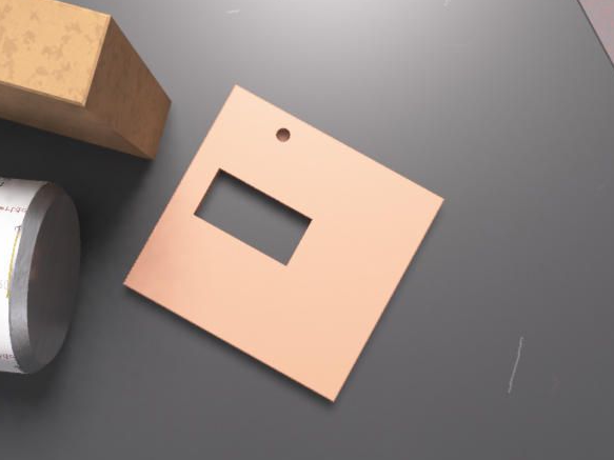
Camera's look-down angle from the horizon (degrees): 87
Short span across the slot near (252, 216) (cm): 2.3
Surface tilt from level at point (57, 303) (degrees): 90
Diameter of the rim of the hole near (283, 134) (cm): 0.6
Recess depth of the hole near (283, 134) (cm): 0.7
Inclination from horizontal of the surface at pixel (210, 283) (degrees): 0
